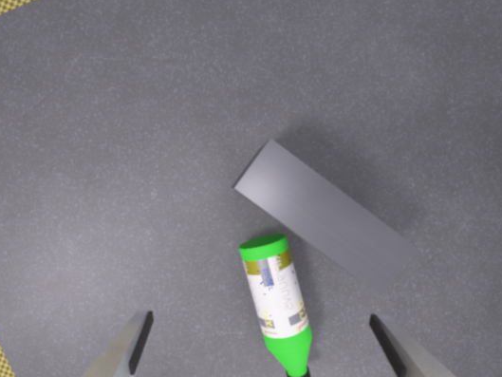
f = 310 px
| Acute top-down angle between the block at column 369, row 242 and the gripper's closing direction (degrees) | 36 deg |
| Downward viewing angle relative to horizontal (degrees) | 84 deg |
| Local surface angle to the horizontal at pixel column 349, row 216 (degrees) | 0 deg |
